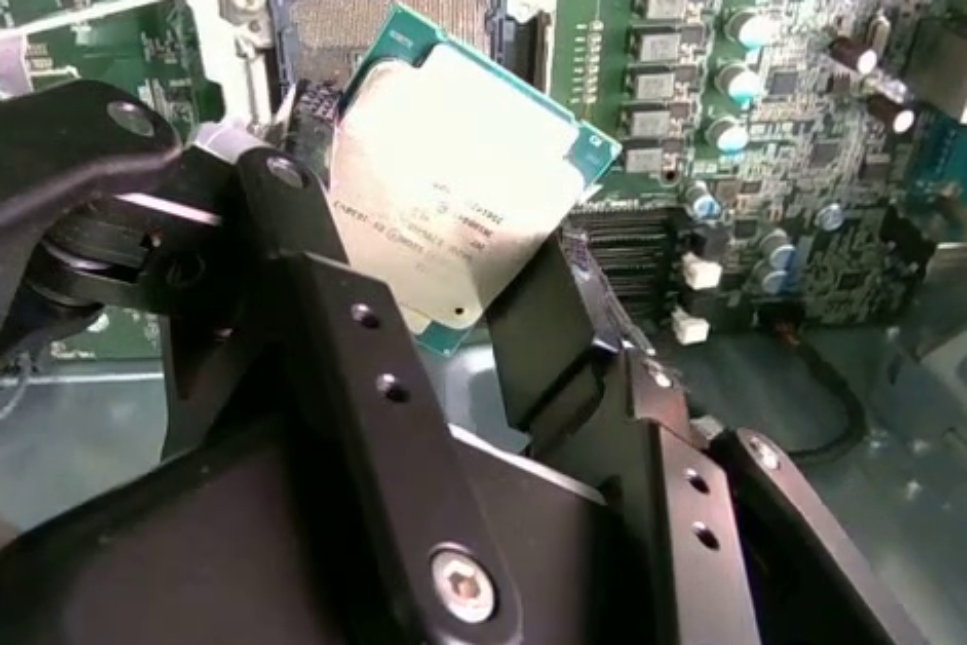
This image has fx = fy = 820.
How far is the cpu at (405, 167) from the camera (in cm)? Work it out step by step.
True size ≈ 4.4 cm
Edge pixels: (335, 121), (532, 251)
Size in pixels = √((532 − 335)² + (251 − 121)²) = 236 px
Distance from the camera = focal length × true size ÷ size in pixels = 820 × 4.4 ÷ 236 = 15.3 cm
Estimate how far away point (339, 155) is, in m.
0.14
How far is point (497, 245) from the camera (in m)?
0.15
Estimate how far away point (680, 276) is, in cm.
24.0
